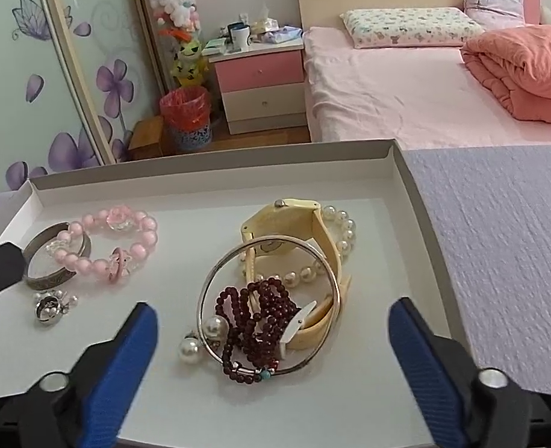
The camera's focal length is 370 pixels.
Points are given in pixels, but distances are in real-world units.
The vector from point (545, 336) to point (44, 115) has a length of 1414 millimetres.
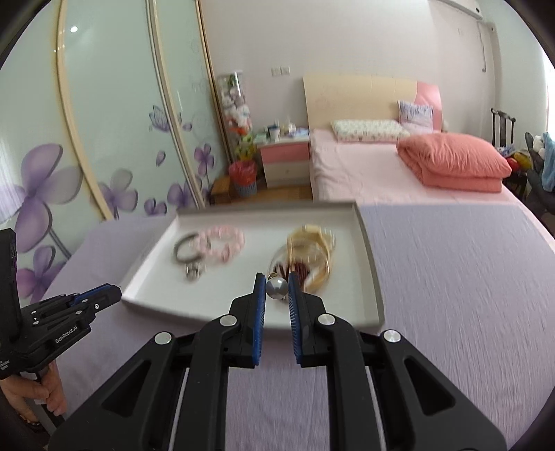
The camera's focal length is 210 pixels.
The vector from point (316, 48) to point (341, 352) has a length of 2256 millimetres.
